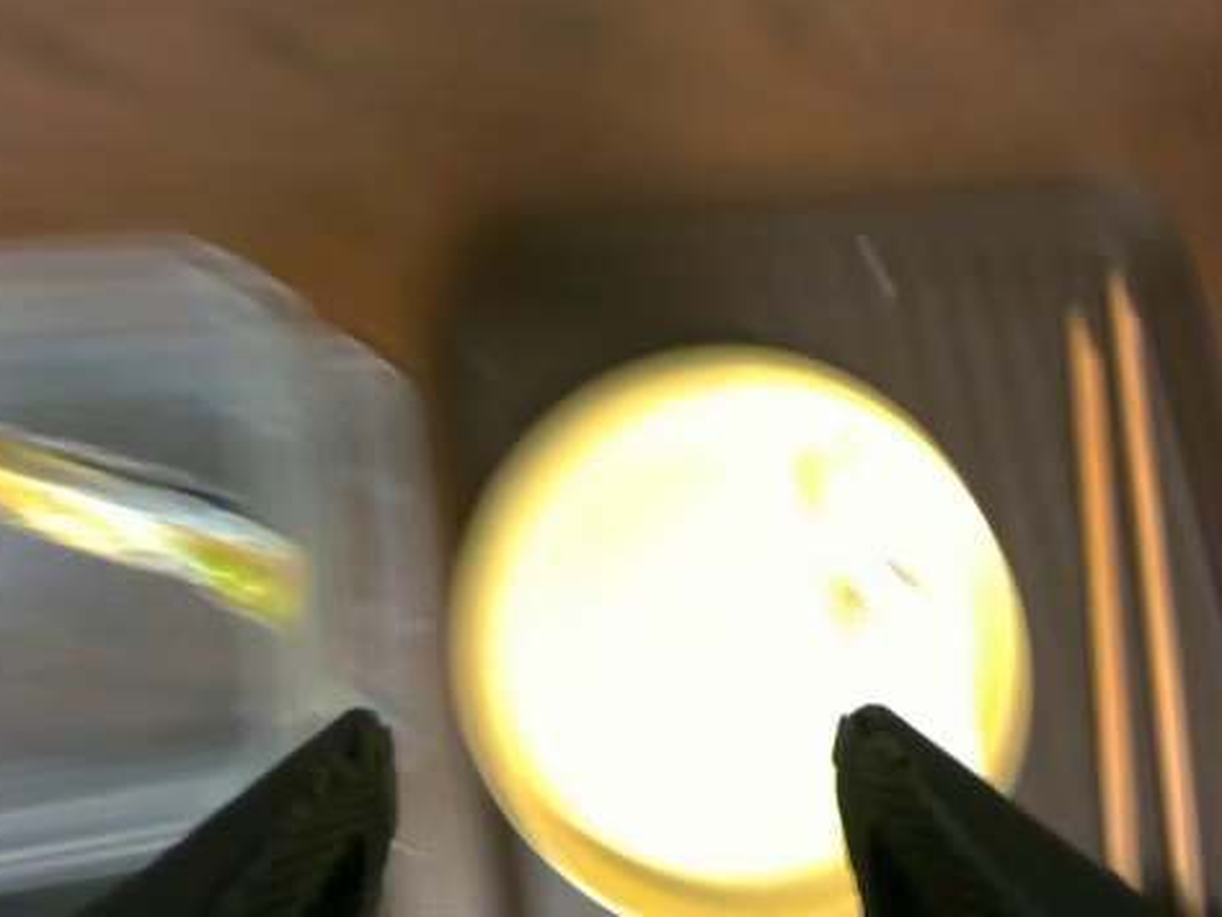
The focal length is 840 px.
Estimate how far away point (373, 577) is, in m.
0.279
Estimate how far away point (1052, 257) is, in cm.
33.4
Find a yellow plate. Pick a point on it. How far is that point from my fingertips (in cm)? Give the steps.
Where the fingertips would meet: at (600, 750), depth ~ 9.5 cm
Yellow plate: at (737, 572), depth ~ 29.5 cm
Forward = object depth - fingertip depth = 29.5 - 9.5 = 20.0 cm
Right of the fingertips ~ 4.6 cm
Down from the fingertips ~ 0.8 cm
Straight-line distance = sqrt(forward**2 + right**2 + down**2) = sqrt(20.0**2 + 4.6**2 + 0.8**2) = 20.5 cm
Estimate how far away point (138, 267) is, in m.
0.290
